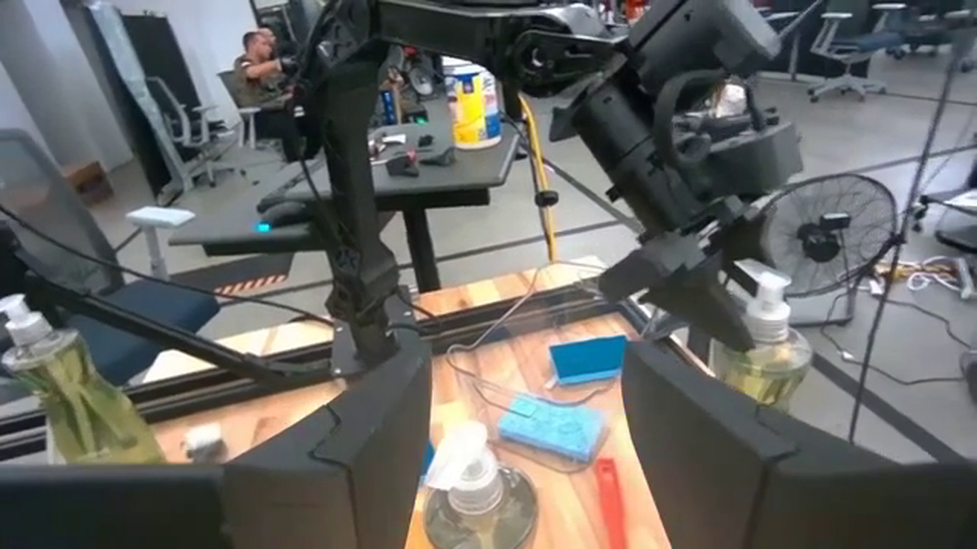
Q: A card covers exactly one half of the image, right or left. Which half must it be if the pump bottle seen at (99,429) is hidden?
A: left
Q: Does a push to the left in the image carry the pump bottle seen at (99,429) away from or toward the blue sponge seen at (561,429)?
A: away from
